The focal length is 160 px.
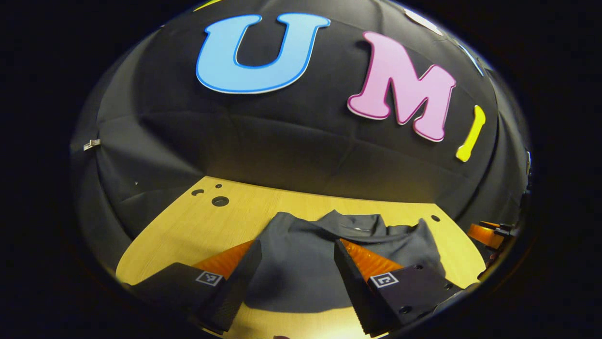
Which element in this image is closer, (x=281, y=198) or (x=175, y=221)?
(x=175, y=221)

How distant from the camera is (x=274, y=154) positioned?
1.427 ft

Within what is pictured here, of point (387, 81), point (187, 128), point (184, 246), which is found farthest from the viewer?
point (187, 128)

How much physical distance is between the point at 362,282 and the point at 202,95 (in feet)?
1.614

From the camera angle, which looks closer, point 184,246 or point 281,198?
point 184,246

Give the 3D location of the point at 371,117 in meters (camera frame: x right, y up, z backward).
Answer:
(0.177, 0.149, -0.342)

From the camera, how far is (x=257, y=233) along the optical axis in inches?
13.47

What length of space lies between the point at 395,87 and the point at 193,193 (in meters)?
0.697

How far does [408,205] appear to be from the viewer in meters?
0.524

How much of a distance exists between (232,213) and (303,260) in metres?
0.245

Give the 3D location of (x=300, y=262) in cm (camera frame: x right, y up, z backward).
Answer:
(0.0, -21.7, -26.6)

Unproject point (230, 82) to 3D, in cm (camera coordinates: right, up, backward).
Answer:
(-16.7, 23.7, -28.9)

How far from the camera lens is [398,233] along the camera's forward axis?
0.346 metres

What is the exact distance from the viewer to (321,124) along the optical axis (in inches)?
14.40

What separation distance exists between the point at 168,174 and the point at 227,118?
0.376 m

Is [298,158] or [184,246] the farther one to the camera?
[298,158]

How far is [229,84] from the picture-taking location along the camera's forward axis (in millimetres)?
290

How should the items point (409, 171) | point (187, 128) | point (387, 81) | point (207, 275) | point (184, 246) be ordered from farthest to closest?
point (409, 171) → point (187, 128) → point (387, 81) → point (184, 246) → point (207, 275)

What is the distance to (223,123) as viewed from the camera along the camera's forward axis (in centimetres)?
36.6

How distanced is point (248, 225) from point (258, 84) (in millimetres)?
395

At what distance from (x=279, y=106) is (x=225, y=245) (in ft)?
1.266

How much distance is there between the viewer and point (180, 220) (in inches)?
11.70

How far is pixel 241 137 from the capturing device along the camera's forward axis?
399mm
